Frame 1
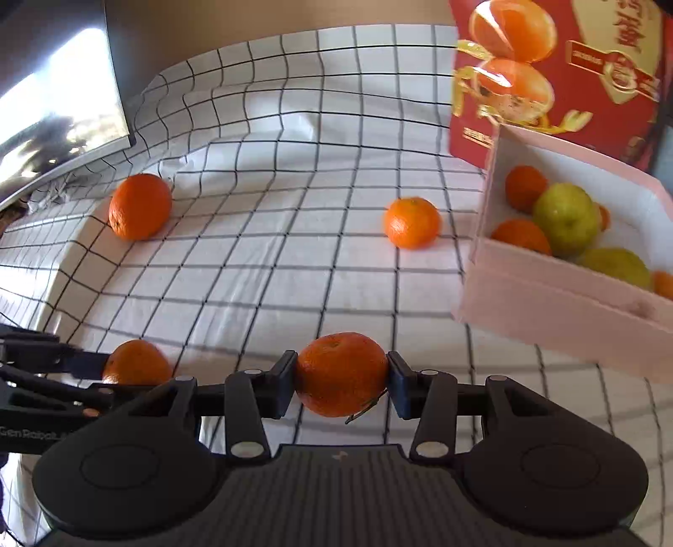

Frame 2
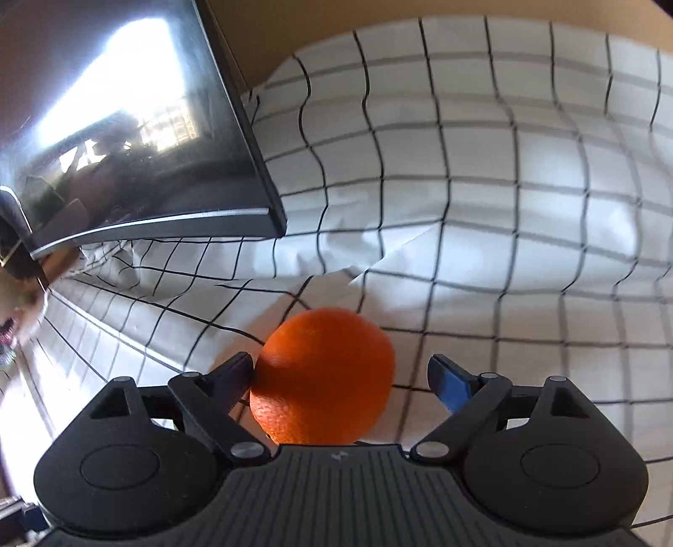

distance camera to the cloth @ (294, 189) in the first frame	32.2 centimetres
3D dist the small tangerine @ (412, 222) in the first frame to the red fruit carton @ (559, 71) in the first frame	21.9 centimetres
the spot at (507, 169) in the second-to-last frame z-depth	25.8 centimetres
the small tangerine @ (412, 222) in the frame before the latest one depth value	21.8 centimetres
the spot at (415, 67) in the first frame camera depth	30.9 centimetres
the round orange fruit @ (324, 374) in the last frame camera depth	11.1 centimetres
